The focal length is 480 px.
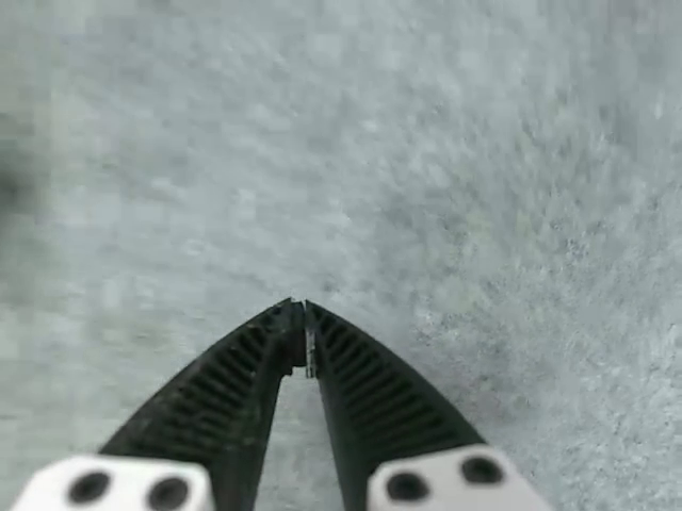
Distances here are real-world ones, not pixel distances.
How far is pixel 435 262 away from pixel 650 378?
112 mm

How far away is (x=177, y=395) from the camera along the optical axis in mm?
94

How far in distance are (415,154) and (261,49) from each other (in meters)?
0.058

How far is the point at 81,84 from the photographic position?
137 mm

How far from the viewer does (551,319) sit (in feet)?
0.610

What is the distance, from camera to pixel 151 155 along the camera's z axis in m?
0.145

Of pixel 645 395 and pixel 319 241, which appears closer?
pixel 319 241

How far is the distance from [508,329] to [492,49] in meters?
0.099

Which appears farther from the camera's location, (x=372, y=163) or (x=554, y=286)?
(x=554, y=286)

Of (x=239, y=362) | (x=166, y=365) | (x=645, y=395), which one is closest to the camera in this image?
(x=239, y=362)

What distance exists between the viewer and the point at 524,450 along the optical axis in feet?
0.658

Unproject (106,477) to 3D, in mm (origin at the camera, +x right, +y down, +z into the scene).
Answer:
(-35, 35, 74)

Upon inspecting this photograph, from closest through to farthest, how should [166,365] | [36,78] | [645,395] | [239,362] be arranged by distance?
[239,362]
[36,78]
[166,365]
[645,395]

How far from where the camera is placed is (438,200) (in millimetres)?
165

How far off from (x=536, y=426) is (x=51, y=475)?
181mm

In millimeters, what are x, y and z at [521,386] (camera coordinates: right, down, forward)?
(73, 54, 191)

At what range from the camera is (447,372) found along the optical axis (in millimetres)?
182

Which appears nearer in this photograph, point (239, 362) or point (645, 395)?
point (239, 362)

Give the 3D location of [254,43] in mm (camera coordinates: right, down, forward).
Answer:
(-24, -60, 142)

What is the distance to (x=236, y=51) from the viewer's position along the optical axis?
0.142 m

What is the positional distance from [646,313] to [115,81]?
20.8 centimetres

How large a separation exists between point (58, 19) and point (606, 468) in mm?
263

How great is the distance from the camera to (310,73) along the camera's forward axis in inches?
5.80
